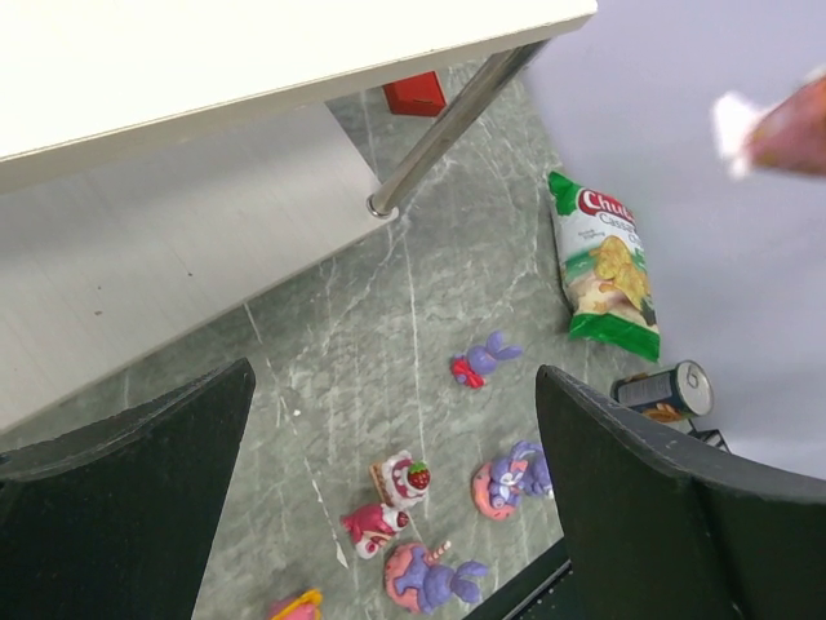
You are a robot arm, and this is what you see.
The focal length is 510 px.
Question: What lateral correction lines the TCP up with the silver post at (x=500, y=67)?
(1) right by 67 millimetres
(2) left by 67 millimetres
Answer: (1)

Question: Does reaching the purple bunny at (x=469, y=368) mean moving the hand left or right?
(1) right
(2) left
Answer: (1)

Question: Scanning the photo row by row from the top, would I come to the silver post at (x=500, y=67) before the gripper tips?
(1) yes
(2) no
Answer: (1)

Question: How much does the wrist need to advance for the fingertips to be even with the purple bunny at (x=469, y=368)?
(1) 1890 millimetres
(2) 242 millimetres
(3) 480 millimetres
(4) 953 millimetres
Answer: (2)

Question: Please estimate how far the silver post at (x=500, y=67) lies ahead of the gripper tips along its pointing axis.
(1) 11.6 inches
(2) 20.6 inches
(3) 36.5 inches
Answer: (1)

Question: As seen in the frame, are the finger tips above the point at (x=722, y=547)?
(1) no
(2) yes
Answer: (2)

